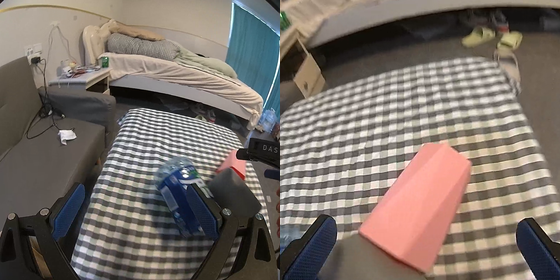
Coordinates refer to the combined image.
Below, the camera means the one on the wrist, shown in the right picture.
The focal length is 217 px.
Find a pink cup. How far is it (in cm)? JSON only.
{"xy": [417, 207], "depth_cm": 14.9}
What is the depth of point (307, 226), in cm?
21.3
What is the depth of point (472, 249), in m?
0.177
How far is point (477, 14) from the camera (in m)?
1.202
